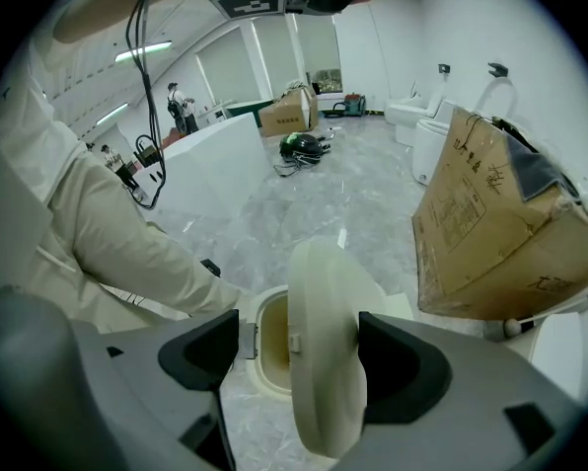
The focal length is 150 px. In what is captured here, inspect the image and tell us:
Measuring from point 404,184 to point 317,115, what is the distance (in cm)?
197.5

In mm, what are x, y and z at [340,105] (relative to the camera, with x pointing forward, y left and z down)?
(2380, -923, -2614)

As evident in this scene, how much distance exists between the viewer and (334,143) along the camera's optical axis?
1.550 m

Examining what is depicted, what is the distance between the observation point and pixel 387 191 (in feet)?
3.094

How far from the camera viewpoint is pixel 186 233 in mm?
1094

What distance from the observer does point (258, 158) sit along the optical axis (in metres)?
1.199

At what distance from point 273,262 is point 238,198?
60.3 cm

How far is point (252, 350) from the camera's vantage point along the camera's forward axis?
0.221 meters

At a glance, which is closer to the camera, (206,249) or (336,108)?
(206,249)

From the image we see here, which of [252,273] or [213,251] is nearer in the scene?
[252,273]

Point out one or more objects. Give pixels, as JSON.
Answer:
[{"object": "lid", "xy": [319, 324]}, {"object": "trash bin", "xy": [272, 341]}]

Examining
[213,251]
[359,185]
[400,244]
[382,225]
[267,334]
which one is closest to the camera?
[267,334]

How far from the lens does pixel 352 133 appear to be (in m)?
1.697

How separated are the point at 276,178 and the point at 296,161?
259 millimetres

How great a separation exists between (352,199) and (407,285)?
617 mm

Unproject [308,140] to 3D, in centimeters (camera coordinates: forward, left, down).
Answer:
(127.4, -13.2, -89.2)

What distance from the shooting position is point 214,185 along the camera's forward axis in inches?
34.47

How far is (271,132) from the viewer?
84.05 inches
